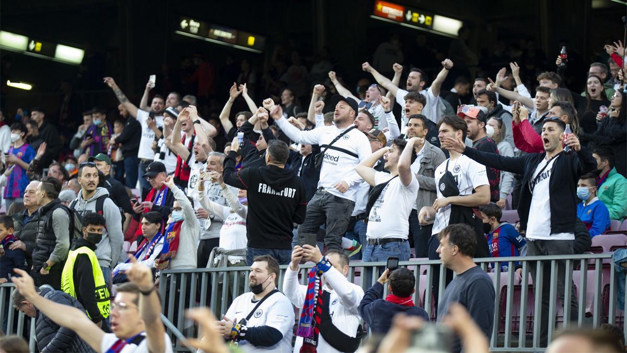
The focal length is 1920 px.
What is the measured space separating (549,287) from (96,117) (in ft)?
66.6

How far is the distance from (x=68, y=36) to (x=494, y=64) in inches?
621

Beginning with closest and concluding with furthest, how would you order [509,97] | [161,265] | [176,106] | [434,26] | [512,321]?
[512,321] → [161,265] → [509,97] → [176,106] → [434,26]

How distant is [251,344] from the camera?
1577 centimetres

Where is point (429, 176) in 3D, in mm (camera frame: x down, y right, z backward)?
(0, 1168, -19391)

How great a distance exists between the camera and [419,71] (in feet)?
82.0

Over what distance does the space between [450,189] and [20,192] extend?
1601 centimetres

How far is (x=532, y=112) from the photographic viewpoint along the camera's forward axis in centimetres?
2380

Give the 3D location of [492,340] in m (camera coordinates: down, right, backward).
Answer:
(1.31, 1.43, -15.33)

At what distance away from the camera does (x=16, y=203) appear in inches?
1027

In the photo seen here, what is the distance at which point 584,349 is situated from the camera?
5.85m

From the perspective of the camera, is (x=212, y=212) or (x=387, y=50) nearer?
(x=212, y=212)

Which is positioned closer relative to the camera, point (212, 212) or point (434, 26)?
point (212, 212)

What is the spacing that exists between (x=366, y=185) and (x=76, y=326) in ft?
33.7

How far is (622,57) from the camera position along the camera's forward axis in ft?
75.7

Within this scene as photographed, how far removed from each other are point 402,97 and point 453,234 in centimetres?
1142

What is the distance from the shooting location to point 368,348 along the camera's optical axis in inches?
247

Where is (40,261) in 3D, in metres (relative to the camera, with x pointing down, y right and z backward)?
(0.90, -2.89, -20.36)

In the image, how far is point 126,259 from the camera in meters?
23.6

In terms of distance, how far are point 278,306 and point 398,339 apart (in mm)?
10532

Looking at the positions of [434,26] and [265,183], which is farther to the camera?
[434,26]

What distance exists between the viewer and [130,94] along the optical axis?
4416 cm

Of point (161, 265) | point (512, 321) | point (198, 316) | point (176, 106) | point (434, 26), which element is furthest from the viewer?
point (434, 26)
